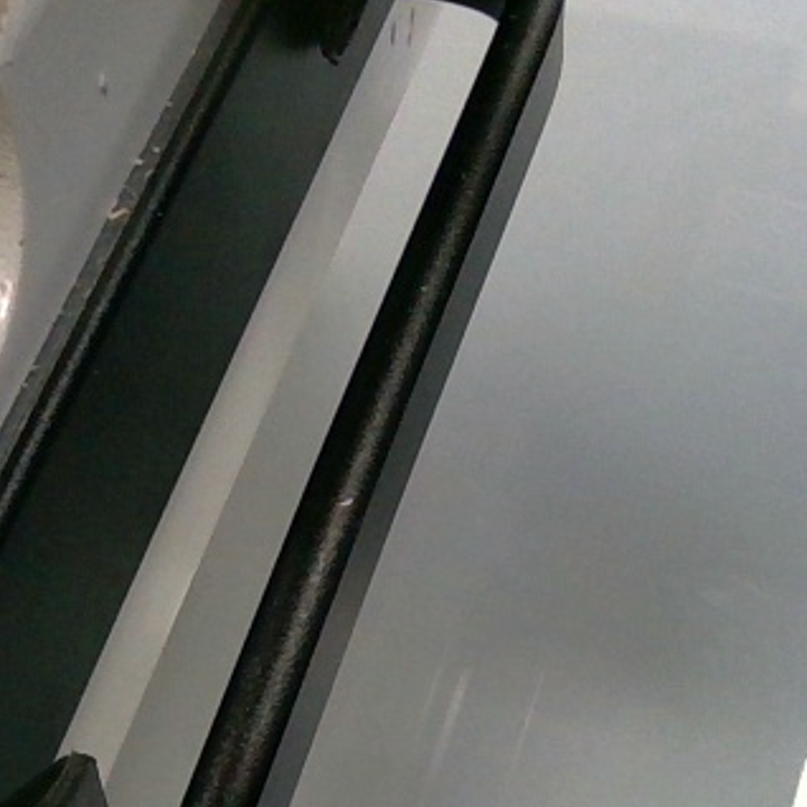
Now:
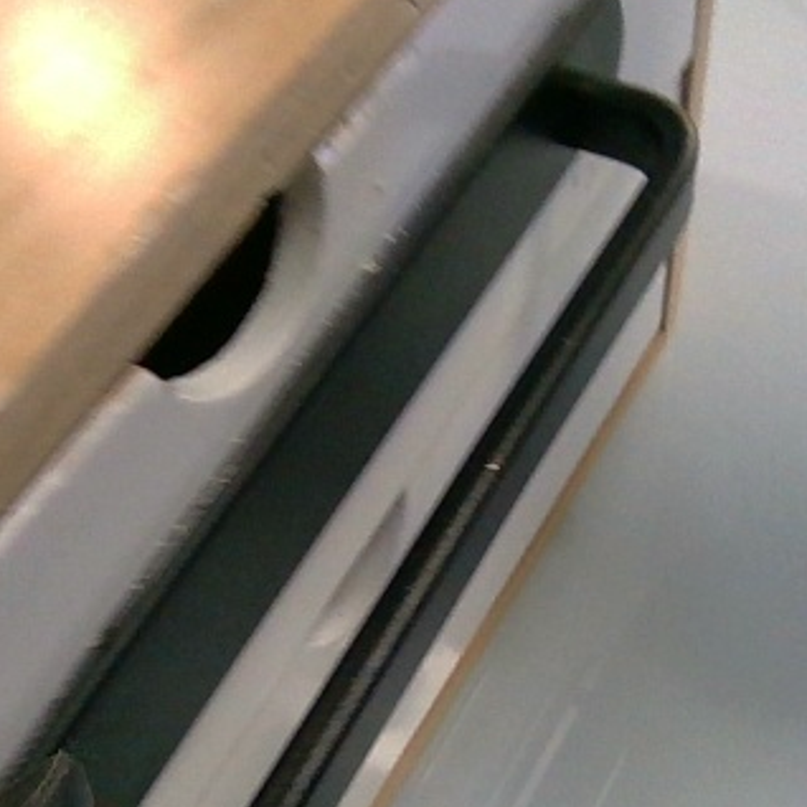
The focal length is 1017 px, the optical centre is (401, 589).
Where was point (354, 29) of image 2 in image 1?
out of view
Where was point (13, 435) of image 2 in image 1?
out of view
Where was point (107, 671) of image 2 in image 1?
moved
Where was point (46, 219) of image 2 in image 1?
out of view
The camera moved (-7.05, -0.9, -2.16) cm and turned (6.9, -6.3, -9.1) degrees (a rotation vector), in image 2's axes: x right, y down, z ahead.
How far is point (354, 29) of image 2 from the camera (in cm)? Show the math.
In image 1: out of view, so can't triangulate
Estimated depth ≈ 13.2 cm
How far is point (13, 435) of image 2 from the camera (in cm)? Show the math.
In image 1: out of view, so can't triangulate
Estimated depth ≈ 11.1 cm
